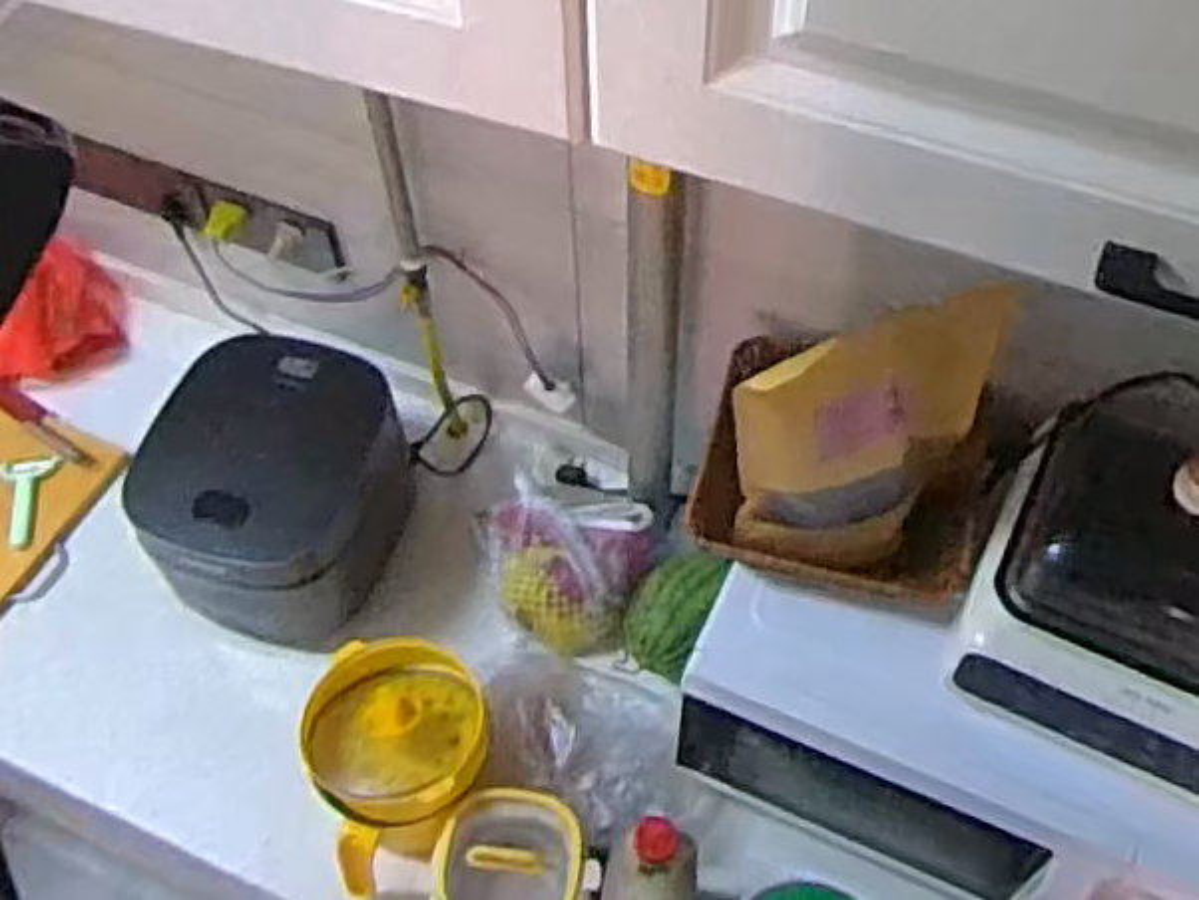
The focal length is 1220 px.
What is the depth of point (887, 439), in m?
0.929
